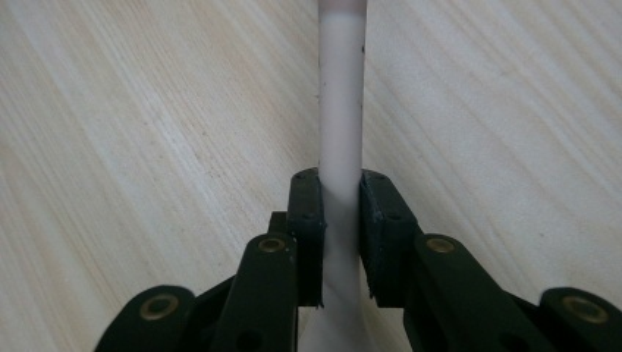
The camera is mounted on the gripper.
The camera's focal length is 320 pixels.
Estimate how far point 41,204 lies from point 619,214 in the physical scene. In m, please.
My estimate is 0.244m.
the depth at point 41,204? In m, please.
Somewhere near 0.146m.
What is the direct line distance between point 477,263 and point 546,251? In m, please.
Estimated: 0.083m.
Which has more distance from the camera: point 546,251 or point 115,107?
Point 115,107 lies farther out.
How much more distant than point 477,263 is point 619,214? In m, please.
Looks like 0.056m.
